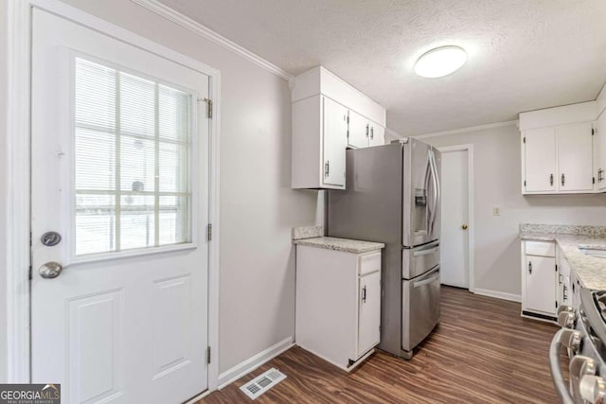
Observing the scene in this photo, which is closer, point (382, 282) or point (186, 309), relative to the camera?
point (186, 309)

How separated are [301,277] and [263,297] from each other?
39 cm

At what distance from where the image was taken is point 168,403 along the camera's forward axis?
5.01 ft

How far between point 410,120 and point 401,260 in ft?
7.22

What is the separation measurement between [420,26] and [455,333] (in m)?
2.66

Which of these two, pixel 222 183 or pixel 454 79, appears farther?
pixel 454 79

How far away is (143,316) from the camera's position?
1437 millimetres

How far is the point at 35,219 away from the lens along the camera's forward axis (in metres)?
1.12

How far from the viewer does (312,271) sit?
87.2 inches

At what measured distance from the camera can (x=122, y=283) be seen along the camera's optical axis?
1364 millimetres

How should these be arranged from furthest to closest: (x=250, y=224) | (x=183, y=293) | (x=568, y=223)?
(x=568, y=223)
(x=250, y=224)
(x=183, y=293)

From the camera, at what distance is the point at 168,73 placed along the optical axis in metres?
1.53

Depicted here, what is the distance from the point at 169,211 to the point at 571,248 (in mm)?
2952

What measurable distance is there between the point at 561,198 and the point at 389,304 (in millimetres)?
2743

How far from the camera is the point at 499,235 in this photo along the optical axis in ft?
11.5

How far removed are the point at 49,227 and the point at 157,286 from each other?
586 millimetres

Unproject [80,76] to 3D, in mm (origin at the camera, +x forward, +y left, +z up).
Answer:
(1227, 1058, 598)

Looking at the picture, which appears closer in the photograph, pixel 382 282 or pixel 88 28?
pixel 88 28

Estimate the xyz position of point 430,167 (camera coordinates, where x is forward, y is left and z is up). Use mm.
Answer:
(2387, -1176, 315)

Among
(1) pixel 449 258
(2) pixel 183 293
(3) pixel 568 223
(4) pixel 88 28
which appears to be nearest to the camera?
(4) pixel 88 28

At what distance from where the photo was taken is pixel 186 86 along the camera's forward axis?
5.28 ft

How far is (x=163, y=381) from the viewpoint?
1511mm

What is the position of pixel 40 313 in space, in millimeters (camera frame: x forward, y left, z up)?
(1131, 1150, -489)
